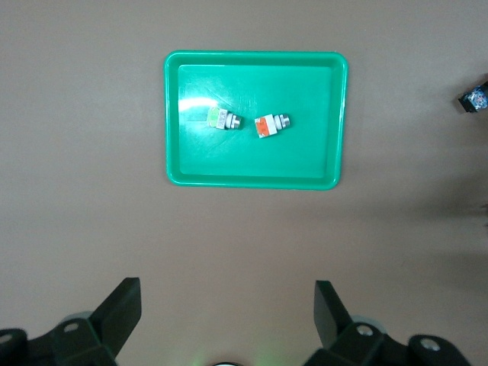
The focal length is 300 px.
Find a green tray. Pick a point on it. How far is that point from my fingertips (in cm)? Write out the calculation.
Where the fingertips would meet: pixel (227, 298), depth: about 16.4 cm
Green tray: pixel (252, 84), depth: about 56.8 cm
Forward = object depth - fingertip depth = 56.8 - 16.4 = 40.4 cm
Right of the fingertips: about 2.1 cm
Down from the fingertips: about -25.8 cm
Straight-line distance = sqrt(forward^2 + right^2 + down^2) = sqrt(40.4^2 + 2.1^2 + (-25.8)^2) = 48.0 cm
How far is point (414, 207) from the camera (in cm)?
60.0
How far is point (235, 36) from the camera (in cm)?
55.2
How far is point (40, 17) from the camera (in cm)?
55.9
